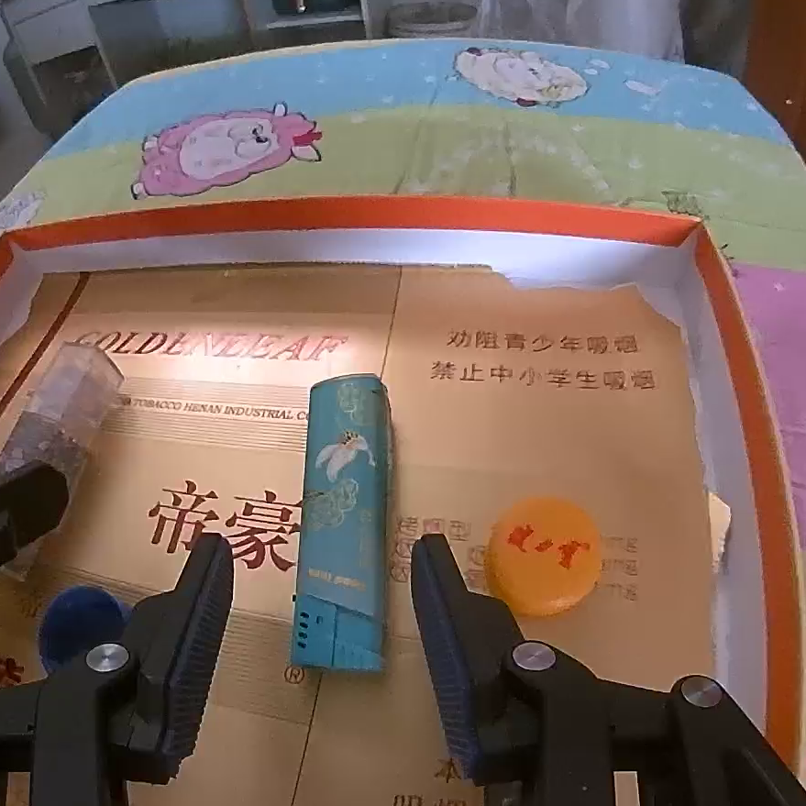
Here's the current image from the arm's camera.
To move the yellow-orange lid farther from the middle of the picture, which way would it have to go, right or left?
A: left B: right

B: right

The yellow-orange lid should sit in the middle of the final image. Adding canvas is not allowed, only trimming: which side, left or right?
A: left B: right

A: left

